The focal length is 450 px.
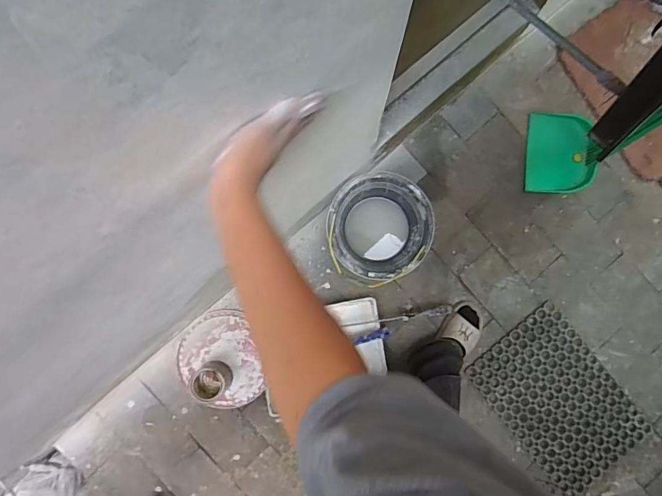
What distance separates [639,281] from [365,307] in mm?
880

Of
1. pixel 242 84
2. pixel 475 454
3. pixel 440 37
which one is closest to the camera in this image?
pixel 475 454

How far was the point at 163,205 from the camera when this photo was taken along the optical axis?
1.684 ft

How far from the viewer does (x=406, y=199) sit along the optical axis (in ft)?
4.162

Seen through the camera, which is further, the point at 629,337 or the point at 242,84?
the point at 629,337

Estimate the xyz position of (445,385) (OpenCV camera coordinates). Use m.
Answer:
(0.270, 0.322, 1.023)

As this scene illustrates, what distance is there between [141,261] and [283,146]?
0.257 metres

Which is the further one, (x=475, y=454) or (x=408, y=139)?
(x=408, y=139)

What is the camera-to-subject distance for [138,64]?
0.964 feet

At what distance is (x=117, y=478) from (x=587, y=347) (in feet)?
4.820

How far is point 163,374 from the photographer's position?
53.81 inches

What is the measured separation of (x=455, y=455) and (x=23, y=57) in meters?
0.335

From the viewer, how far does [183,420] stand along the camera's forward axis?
1.363 metres

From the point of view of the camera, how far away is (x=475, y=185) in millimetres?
1381

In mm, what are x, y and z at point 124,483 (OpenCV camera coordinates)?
(-595, 689, 1367)

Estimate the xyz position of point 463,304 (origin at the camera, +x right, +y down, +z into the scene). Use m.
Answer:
(0.410, 0.174, 1.339)

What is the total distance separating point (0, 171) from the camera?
0.294 m

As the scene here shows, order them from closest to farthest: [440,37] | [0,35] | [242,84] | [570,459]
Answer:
[0,35]
[242,84]
[440,37]
[570,459]

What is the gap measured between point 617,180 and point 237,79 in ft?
4.530

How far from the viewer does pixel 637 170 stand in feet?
4.379

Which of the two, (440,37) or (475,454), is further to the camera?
(440,37)

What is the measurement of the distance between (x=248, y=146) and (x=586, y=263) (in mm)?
1276

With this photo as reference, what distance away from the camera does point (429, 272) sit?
133.5 centimetres
